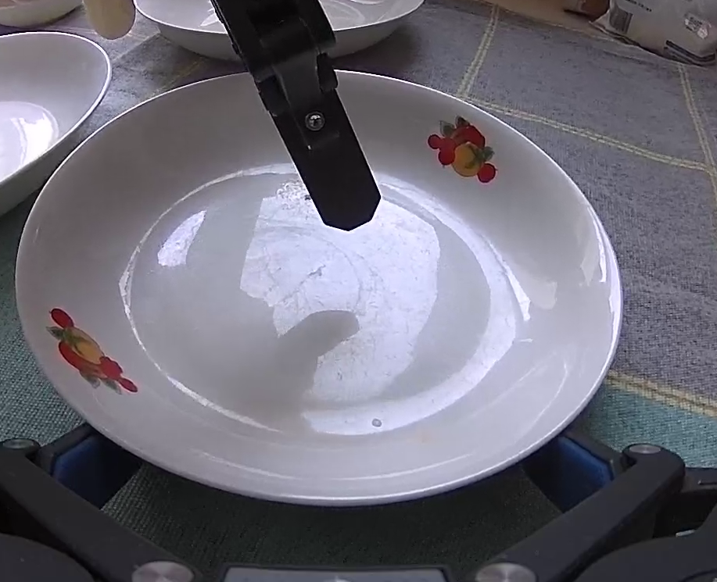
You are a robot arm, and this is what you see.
what depth is point (140, 262) at -> 6.9 in.
Let me know the depth of point (627, 392). -> 7.6 in.
So how far away from us is point (327, 10) in this picture? -> 15.0 in.
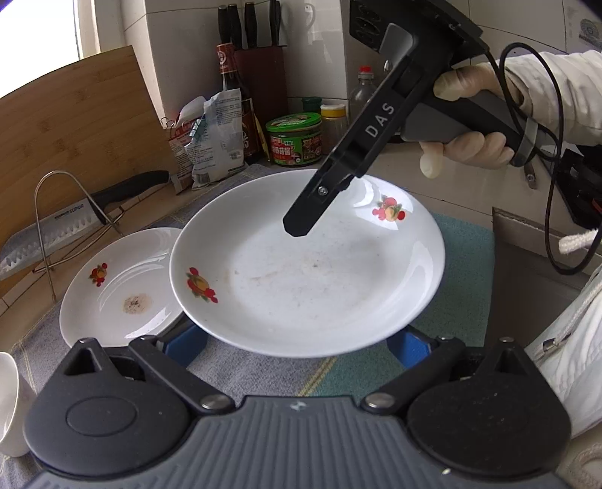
what depth is point (346, 238) at -> 7.7 in.
Let me know the depth of point (513, 317). -> 11.6 in.
So how far away from us is point (469, 275) in this picture? -> 9.7 in.
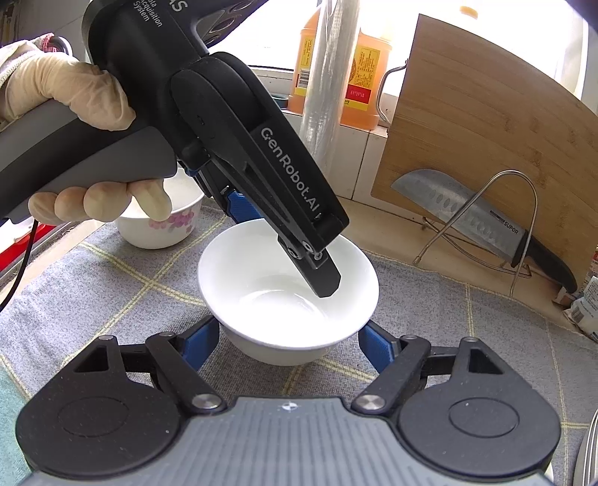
what depth is point (425, 312) at -> 9.6 in.
Let me know the depth of point (225, 389). -> 6.5 in.
So how far away from us is point (524, 243) in this picture? -> 9.3 in.
